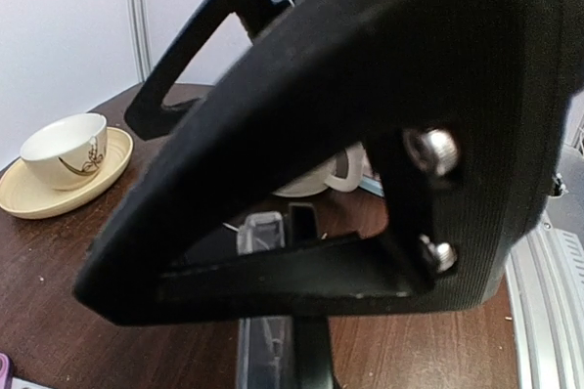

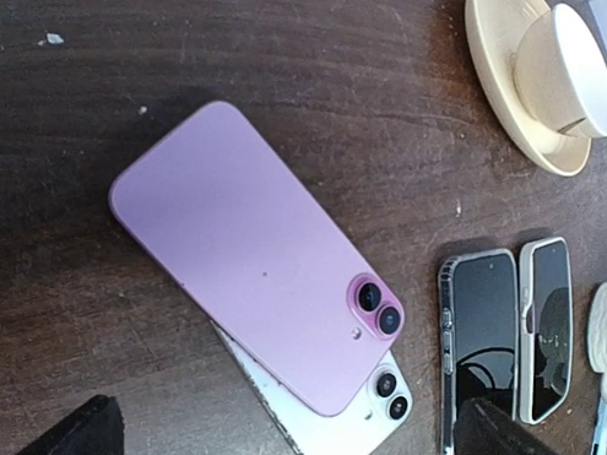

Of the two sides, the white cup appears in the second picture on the right.
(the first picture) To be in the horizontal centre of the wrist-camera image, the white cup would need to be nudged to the right.
